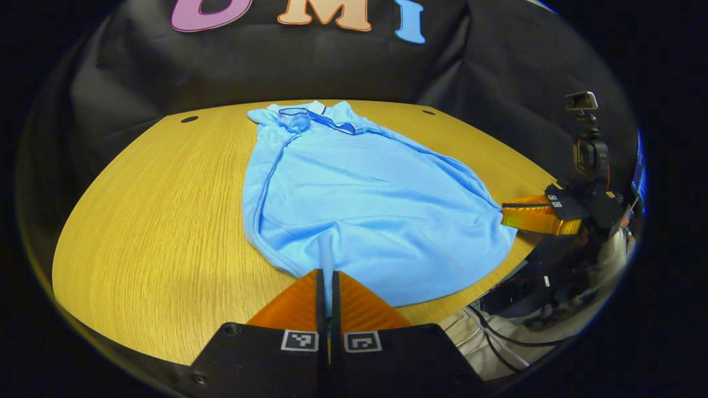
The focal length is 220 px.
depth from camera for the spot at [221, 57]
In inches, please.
~16.1 inches
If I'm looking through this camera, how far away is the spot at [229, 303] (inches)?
~4.4 inches
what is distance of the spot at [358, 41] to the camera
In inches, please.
~21.0 inches
